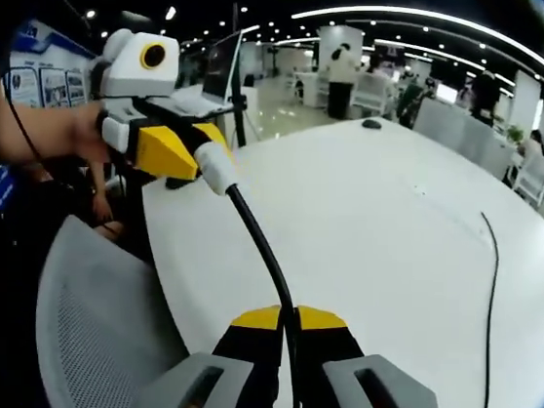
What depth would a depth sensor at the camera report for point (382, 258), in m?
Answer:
0.3 m
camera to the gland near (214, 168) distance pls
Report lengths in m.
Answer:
0.1 m
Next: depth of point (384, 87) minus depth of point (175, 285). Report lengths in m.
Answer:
1.9 m
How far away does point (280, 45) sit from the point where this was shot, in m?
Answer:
4.6 m
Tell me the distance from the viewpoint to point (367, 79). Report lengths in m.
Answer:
2.2 m
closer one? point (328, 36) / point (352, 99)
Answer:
point (352, 99)
